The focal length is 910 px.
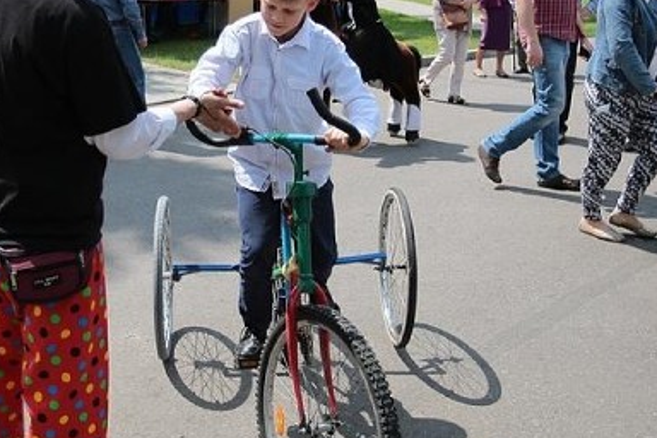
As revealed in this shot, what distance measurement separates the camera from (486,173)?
6.96 metres

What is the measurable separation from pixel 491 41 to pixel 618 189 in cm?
564

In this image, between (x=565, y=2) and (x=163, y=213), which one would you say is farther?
(x=565, y=2)

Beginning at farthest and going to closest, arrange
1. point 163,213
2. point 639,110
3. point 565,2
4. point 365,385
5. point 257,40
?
point 565,2 → point 639,110 → point 163,213 → point 257,40 → point 365,385

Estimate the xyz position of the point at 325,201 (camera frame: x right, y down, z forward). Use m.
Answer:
(-0.01, -0.07, 3.64)

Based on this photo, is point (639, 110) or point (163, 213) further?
point (639, 110)

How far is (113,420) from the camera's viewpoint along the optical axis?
3645 mm

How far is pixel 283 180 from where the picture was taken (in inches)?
136

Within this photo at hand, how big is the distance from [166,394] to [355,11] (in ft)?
15.4

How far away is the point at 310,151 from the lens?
3421 mm

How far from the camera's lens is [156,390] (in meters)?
3.87

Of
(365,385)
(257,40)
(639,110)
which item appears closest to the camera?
(365,385)

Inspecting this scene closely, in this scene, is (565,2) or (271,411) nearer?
(271,411)

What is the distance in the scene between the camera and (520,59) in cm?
1257

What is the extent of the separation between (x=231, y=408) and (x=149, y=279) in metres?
1.51

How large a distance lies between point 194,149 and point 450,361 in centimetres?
426

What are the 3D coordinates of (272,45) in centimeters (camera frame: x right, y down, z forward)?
(-21, -66, 341)

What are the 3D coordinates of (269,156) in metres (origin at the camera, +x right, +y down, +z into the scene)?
(-0.23, -0.24, 3.46)

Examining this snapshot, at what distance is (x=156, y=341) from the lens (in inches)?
163

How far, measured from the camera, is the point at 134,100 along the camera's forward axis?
2.41m

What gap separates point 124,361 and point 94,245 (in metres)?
1.63

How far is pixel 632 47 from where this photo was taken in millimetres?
5404

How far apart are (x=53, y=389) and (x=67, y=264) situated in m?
0.38
